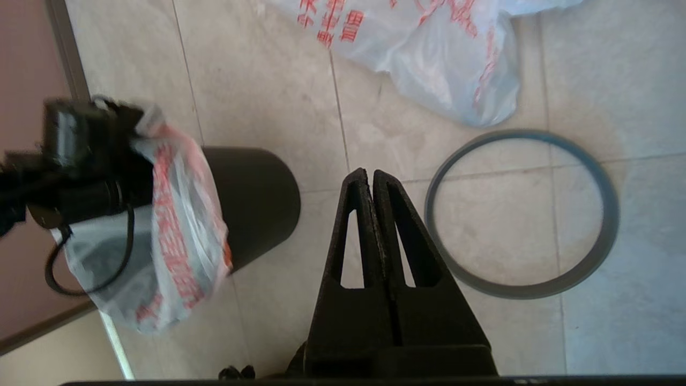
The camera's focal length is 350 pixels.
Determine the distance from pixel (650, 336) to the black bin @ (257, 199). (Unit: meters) About 0.585m.
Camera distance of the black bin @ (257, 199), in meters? About 0.506m.
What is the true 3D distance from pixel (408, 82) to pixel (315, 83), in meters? About 0.173m.
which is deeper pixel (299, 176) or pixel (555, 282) Pixel (299, 176).
